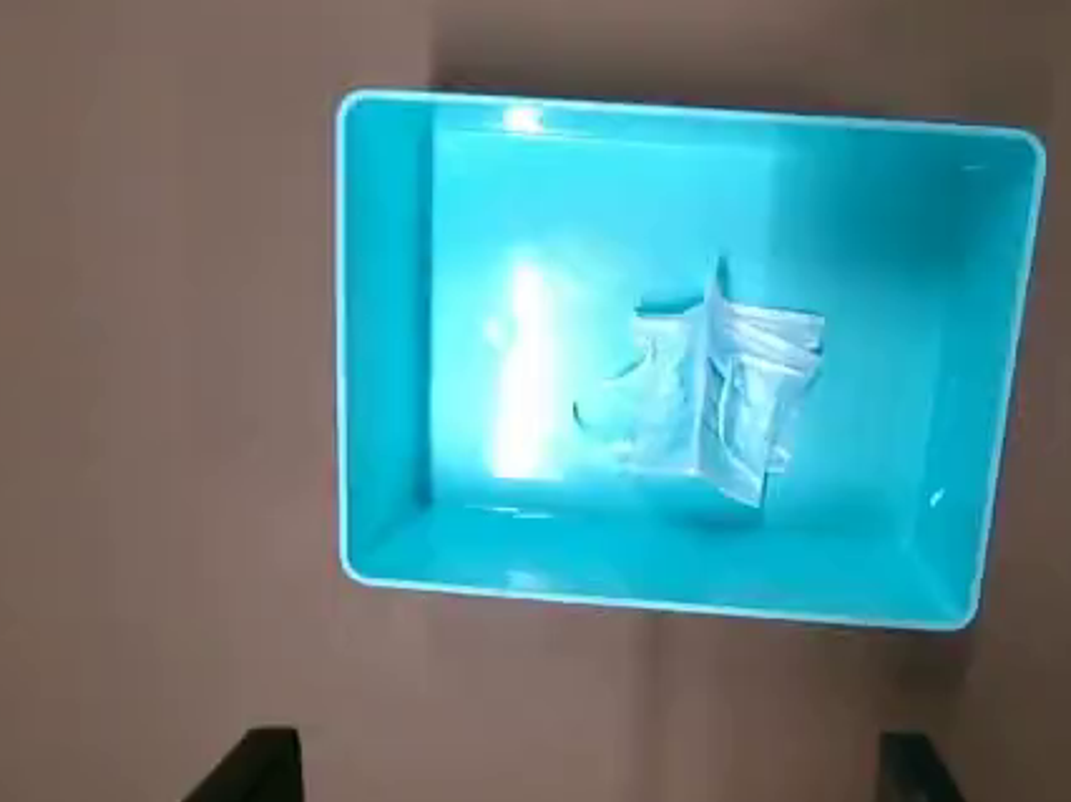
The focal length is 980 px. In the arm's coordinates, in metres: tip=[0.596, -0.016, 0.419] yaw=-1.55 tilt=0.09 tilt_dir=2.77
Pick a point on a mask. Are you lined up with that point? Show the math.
Mask: at (707, 393)
Where the gripper would land: (670, 369)
Error right in the picture: about 0.022 m
Error up in the picture: about -0.013 m
Picture right, in the arm's axes = (cos(yaw), sin(yaw)) = (cos(-1.55), sin(-1.55)) = (0.021, -1.000)
Picture up, in the arm's axes = (-sin(yaw), cos(yaw)) = (1.000, 0.021)
Move = error right * picture right + error up * picture up = 0.022 * (0.021, -1.000) + (-0.013) * (1.000, 0.021) = (-0.013, -0.022) m
New position = tip + move = (0.596, -0.016) + (-0.013, -0.022) = (0.583, -0.038) m
Distance to move = sqrt((-0.013)^2 + (-0.022)^2) = 0.026 m
Lined up (within 0.02 m)? 0.026 >= 0.02, so no
